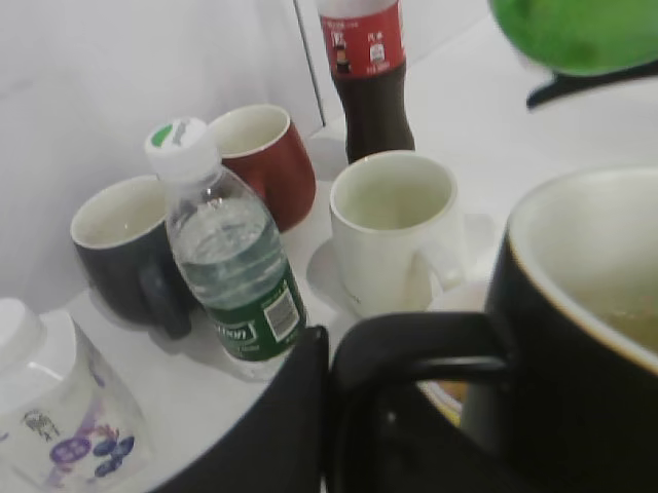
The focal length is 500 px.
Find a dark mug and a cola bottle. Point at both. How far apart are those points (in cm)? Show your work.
Dark mug: at (124, 248), depth ≈ 32.1 cm
Cola bottle: at (369, 77), depth ≈ 37.6 cm
Gap across the image ≈ 20.2 cm
Depth gap = 37.6 - 32.1 = 5.5 cm
Total distance = sqrt(gap across the image^2 + depth gap^2) = sqrt(20.2^2 + 5.5^2) = 20.9 cm
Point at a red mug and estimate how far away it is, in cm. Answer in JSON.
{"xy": [268, 158], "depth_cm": 39.2}
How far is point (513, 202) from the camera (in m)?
0.406
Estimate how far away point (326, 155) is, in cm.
51.6
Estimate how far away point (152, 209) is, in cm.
36.9
